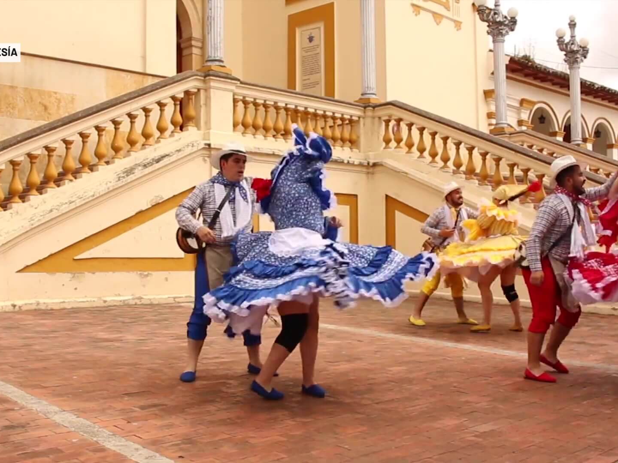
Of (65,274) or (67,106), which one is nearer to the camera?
(65,274)

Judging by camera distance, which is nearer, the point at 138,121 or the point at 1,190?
the point at 1,190

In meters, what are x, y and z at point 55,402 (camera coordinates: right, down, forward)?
(-1.67, 1.13, 5.19)

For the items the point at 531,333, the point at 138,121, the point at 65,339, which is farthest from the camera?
the point at 138,121

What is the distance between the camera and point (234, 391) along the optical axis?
570 cm

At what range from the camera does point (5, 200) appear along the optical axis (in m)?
10.4

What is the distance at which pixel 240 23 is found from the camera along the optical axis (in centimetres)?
1939

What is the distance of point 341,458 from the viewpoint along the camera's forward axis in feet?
13.5

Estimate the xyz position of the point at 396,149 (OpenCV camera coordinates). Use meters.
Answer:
(1.64, -1.52, 14.53)

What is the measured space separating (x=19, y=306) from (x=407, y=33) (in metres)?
11.9

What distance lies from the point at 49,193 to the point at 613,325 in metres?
7.50

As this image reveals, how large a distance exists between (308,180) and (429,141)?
32.8 feet

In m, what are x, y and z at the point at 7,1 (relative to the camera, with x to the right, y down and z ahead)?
(-4.95, -3.78, 12.92)

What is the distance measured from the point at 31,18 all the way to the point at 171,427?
412 inches

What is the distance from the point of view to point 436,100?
19.4 meters

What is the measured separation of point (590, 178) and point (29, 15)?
9534 mm

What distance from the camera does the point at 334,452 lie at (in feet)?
13.9

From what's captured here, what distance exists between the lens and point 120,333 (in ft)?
27.6

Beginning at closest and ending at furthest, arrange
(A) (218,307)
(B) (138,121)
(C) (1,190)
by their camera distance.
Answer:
(A) (218,307)
(C) (1,190)
(B) (138,121)

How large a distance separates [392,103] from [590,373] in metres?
8.96

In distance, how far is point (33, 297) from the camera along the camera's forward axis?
1019 cm

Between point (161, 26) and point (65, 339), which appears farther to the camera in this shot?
point (161, 26)

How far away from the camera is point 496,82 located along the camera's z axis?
61.4ft
